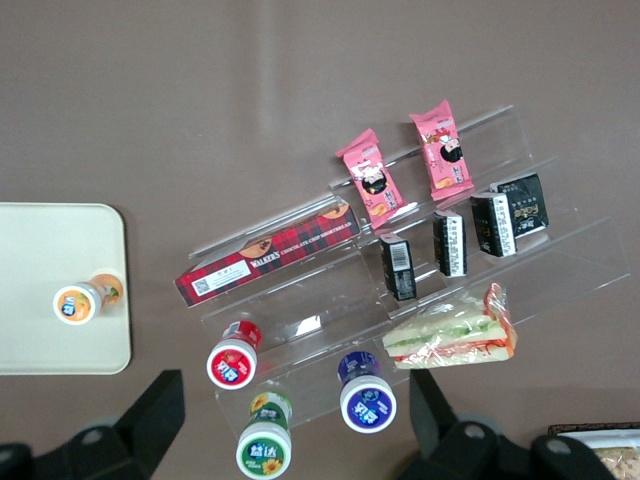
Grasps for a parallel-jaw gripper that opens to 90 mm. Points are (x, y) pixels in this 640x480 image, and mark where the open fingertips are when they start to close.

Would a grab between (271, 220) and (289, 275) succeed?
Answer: Yes

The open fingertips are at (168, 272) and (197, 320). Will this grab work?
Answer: No

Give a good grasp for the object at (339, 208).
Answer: [[259, 230], [279, 274]]

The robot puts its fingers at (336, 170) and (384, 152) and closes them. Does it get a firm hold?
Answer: Yes

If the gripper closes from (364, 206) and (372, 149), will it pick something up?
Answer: No

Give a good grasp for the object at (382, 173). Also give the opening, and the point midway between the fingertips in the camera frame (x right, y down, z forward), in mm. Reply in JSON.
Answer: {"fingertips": [[340, 175], [396, 180]], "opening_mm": 79, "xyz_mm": [62, -87, 539]}

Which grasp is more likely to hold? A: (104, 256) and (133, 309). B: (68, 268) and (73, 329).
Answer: B

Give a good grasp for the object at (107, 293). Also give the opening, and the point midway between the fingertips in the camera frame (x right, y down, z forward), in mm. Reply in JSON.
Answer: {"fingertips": [[74, 275], [101, 322]], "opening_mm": 74, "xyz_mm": [-329, 81, 532]}

